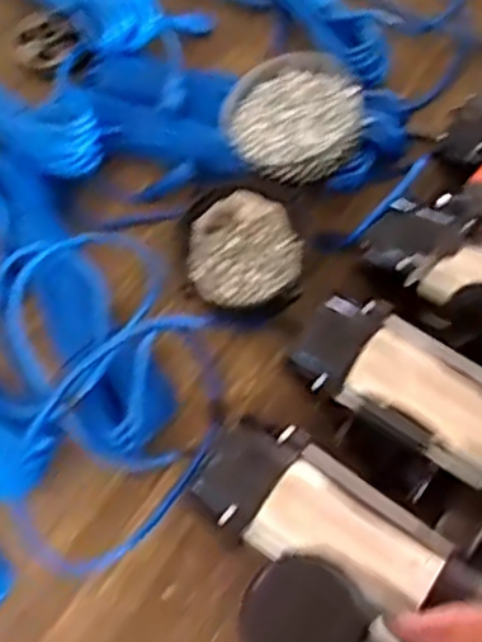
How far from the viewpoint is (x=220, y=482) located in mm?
669

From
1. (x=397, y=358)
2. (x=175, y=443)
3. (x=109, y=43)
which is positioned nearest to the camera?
(x=397, y=358)

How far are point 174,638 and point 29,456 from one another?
0.19m

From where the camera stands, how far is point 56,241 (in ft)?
2.60

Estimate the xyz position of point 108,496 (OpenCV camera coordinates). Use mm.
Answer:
(-139, 183, 926)

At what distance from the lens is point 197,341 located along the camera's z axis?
78.5 cm

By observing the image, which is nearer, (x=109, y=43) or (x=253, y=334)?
(x=253, y=334)

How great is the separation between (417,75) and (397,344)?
447mm

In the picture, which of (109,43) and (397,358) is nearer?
(397,358)

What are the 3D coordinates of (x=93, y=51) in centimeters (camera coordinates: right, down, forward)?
(-16.1, -29.2, 87.1)

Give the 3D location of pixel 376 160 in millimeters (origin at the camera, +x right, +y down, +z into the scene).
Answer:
(134, -159, 791)

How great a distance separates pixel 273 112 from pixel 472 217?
240 mm

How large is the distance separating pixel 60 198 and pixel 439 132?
405 mm

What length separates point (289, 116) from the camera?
0.81 m

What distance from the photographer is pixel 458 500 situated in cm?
69.4

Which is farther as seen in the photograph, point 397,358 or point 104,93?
point 104,93

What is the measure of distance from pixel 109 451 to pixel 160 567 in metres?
0.10

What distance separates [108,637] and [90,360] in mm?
220

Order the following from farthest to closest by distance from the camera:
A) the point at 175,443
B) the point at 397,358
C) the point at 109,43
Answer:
the point at 109,43 → the point at 175,443 → the point at 397,358

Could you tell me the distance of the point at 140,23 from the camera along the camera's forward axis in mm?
865

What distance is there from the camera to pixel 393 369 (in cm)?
67.5

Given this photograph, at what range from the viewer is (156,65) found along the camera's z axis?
86.8cm

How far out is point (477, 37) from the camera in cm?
90.4
